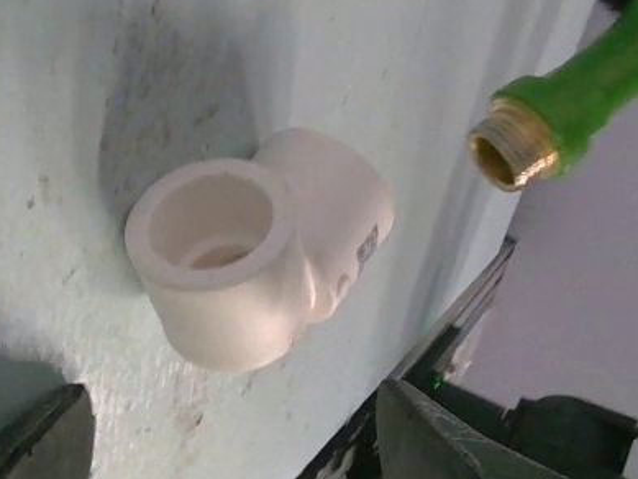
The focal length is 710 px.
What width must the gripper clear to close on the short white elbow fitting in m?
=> ~0.037 meters.
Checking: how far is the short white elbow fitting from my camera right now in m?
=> ~0.128 meters.
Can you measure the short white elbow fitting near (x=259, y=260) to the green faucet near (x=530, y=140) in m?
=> ~0.089 meters.
